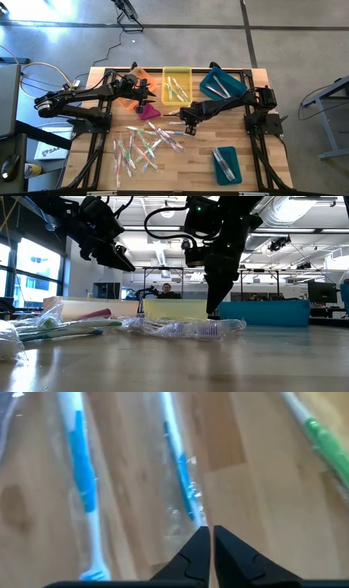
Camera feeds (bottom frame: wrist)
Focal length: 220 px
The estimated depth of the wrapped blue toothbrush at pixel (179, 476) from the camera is 14 cm.
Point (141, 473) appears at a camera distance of 14 cm.
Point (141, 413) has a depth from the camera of 14 cm.
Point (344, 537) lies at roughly 13 cm from the camera.
